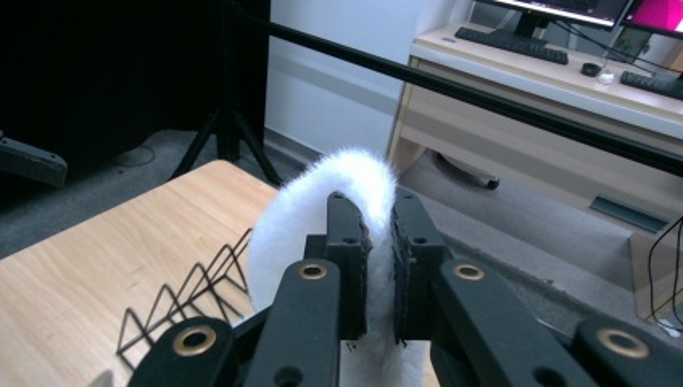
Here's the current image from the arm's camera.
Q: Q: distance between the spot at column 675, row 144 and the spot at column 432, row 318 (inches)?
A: 53.7
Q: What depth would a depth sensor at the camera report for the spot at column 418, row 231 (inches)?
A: 3.3
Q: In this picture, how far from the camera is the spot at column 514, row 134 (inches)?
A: 51.1
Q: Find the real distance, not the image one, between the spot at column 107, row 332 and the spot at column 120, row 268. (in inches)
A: 4.1
